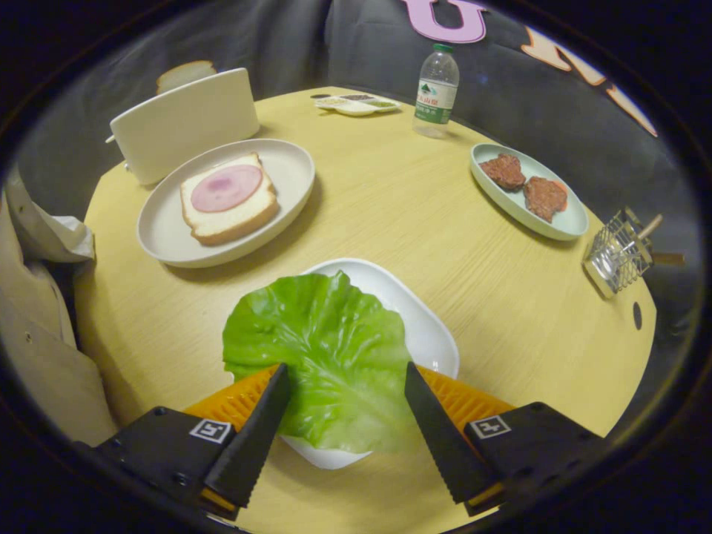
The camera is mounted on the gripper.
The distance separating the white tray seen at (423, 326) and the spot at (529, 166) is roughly 384 millimeters.
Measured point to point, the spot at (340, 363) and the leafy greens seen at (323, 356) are 12 millimeters apart.
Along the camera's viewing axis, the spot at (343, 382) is 134 millimeters out.
